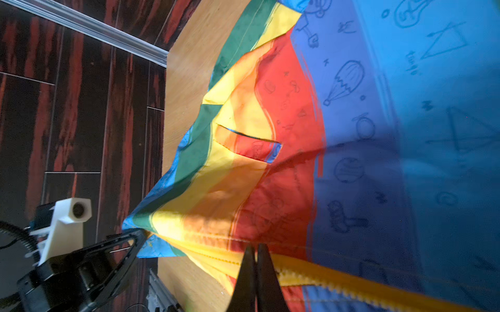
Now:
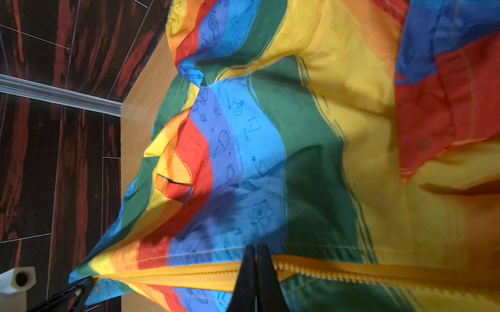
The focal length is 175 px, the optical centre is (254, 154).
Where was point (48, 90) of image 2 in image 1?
[100, 26]
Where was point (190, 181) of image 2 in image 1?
[272, 136]
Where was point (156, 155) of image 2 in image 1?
[217, 103]
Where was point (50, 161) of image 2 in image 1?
[101, 103]
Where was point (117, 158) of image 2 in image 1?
[160, 110]
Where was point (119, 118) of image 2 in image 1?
[164, 69]
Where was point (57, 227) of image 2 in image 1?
[106, 167]
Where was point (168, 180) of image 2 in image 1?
[236, 133]
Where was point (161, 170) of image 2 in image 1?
[225, 120]
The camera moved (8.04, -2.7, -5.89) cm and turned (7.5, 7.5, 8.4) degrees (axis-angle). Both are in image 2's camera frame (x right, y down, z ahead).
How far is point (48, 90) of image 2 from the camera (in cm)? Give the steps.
Match in image 1: (100, 26)
Lens distortion: small, but non-square pixels can throw off triangulation
Depth ~ 57.4 cm
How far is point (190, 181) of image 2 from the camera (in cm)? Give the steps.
Match in image 1: (272, 136)
Lens distortion: small
Corrected for the turn = (272, 136) rotated by (-7.5, -7.5, -8.4) degrees = (248, 158)
Parallax in x = 248 - 190 = 58 px
Pixels from centre = 248 - 254 = -6 px
Depth = (focal length * move right - pixels from centre * move ahead) / parallax = (175 * 8.04 - (-6) * (-5.89)) / 58 = (1407 - 35.34) / 58 = 1371.66 / 58 = 23.6 cm
